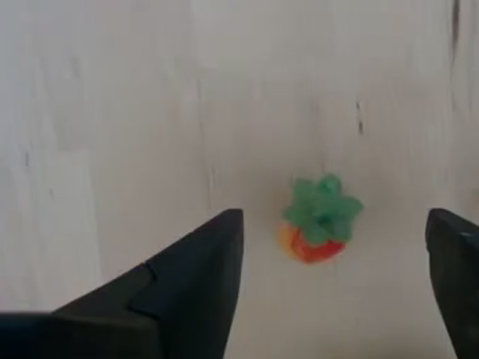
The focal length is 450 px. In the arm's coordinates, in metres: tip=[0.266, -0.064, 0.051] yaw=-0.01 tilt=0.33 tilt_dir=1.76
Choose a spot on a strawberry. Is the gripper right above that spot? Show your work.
Strawberry: at (321, 219)
Spot straight below the gripper: (336, 207)
Gap right in the picture ≈ -0.005 m
Gap up in the picture ≈ -0.003 m
Picture right, in the arm's axes = (cos(yaw), sin(yaw)) = (cos(-0.01), sin(-0.01)) = (1.000, -0.010)
Picture up, in the arm's axes = (-sin(yaw), cos(yaw)) = (0.010, 1.000)
Move = gap right * picture right + gap up * picture up = -0.005 * (1.000, -0.010) + (-0.003) * (0.010, 1.000) = (-0.005, -0.003) m
Goal = tip + move = (0.266, -0.064) + (-0.005, -0.003) = (0.261, -0.067) m
Length of the move = sqrt((-0.005)^2 + (-0.003)^2) = 0.006 m
Lined up (within 0.02 m)? 0.006 < 0.02, so yes
